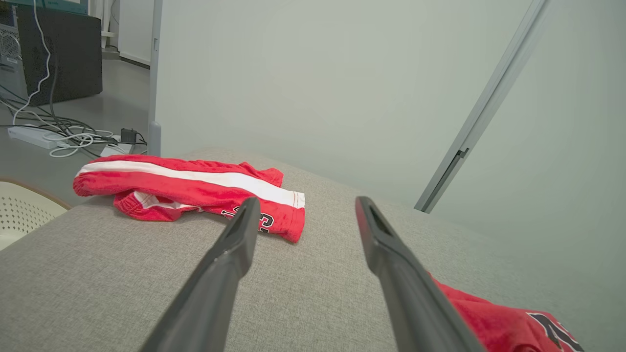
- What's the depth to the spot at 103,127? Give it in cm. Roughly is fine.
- 126 cm
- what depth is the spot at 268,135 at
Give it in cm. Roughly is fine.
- 80 cm
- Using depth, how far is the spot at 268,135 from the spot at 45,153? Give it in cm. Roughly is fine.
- 92 cm
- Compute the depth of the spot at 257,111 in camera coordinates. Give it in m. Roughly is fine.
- 0.77 m
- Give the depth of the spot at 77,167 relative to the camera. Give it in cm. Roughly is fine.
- 88 cm
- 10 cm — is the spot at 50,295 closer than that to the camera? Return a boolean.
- False
